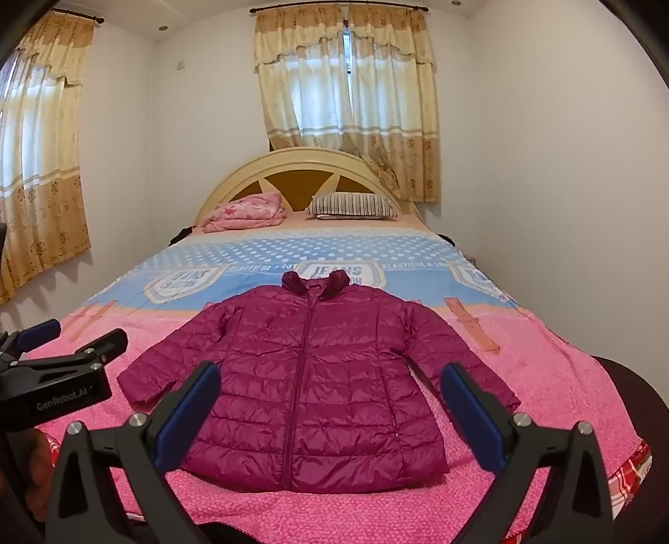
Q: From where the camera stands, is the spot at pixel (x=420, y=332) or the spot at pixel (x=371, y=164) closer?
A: the spot at pixel (x=420, y=332)
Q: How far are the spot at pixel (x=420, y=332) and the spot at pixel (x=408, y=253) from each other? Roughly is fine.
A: approximately 64cm
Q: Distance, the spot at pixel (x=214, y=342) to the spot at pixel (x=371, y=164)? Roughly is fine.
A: approximately 183cm
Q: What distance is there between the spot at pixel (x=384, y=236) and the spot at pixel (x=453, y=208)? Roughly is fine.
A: approximately 108cm
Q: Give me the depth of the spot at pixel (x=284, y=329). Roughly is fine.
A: approximately 54cm
